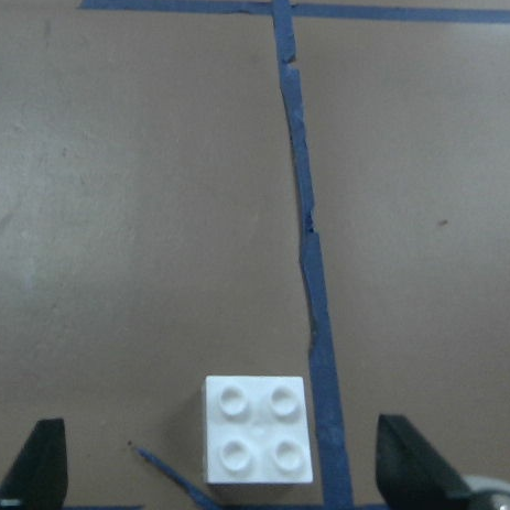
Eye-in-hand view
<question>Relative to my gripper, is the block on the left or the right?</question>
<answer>right</answer>
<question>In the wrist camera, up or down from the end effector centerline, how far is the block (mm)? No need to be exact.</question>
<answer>down: 4</answer>
